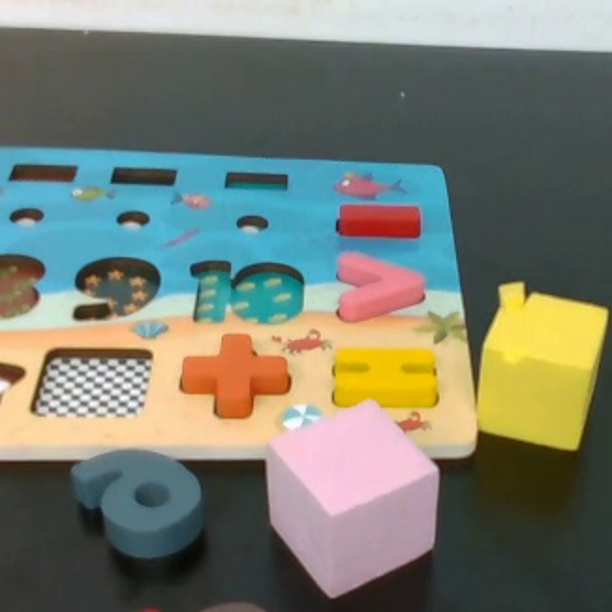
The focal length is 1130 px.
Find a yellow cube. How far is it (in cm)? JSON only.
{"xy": [543, 346], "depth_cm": 32.2}
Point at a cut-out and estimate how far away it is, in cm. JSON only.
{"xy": [83, 383], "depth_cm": 33.1}
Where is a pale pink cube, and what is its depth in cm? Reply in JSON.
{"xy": [351, 483], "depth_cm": 26.9}
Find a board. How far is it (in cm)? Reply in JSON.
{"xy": [59, 282], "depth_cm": 37.0}
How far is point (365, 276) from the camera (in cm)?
38.2
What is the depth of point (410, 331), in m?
0.365
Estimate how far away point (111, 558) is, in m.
0.282
